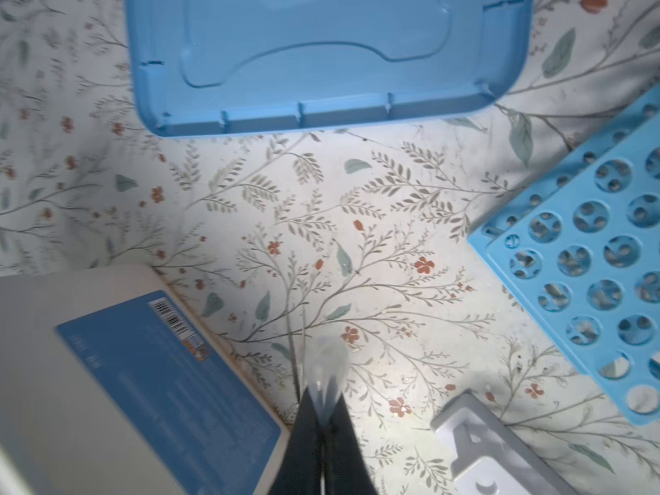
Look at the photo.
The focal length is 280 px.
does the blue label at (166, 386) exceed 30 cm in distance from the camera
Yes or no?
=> no
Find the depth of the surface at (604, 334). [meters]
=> 0.162 m from the camera.
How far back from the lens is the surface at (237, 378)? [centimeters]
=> Its depth is about 28.1 cm.
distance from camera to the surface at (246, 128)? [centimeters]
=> 24.5 cm or so.
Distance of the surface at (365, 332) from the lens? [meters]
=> 0.259 m from the camera.
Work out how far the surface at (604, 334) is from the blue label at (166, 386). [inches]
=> Approximately 11.7 in.
